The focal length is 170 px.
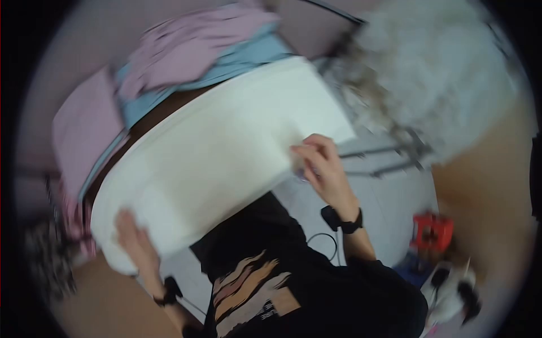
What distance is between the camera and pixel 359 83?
1.050 metres

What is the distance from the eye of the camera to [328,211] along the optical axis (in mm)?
377

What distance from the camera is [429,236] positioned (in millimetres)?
1482

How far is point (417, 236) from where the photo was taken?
1492mm

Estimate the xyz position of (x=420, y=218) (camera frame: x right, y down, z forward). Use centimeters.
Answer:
(161.3, 47.6, 146.0)

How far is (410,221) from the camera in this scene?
1.455 m

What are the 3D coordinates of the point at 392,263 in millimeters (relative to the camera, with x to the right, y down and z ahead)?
(1277, 990, 1489)

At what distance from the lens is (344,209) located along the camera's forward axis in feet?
1.043

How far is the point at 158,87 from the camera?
0.288m

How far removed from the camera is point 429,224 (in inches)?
58.20

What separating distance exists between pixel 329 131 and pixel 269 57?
241mm

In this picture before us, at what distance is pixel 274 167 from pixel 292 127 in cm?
10.1

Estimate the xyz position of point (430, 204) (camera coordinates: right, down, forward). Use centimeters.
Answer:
(182.4, 33.5, 148.2)

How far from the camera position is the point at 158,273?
0.938 feet

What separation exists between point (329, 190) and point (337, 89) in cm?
117.1
